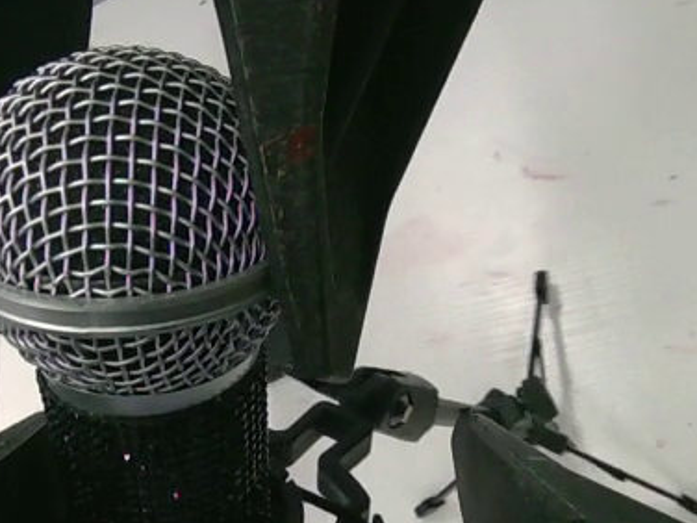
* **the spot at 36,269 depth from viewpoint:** 91 mm
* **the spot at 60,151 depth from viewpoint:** 92 mm
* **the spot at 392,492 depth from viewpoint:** 505 mm
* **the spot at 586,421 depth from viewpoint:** 470 mm
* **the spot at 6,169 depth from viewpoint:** 94 mm
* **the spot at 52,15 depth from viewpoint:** 128 mm
